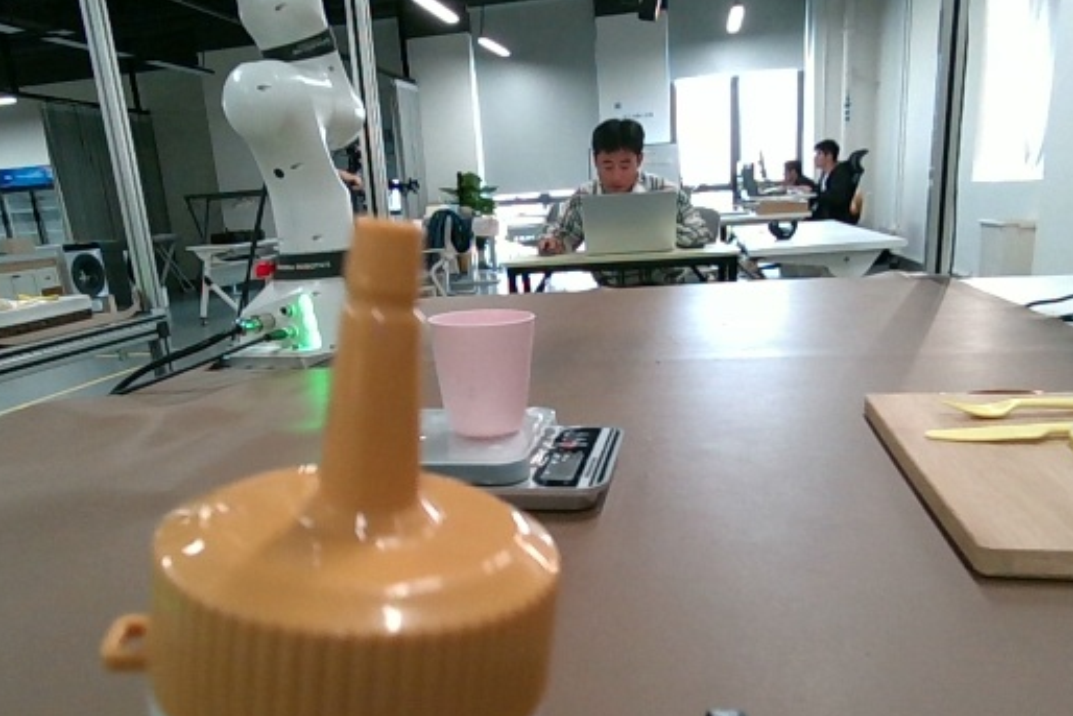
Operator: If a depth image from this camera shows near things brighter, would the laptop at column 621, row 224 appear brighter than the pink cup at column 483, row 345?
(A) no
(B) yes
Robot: A
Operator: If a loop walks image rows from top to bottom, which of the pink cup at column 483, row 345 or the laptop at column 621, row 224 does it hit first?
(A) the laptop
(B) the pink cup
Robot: A
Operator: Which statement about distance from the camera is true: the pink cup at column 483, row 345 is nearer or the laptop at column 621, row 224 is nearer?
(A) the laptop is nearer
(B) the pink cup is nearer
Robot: B
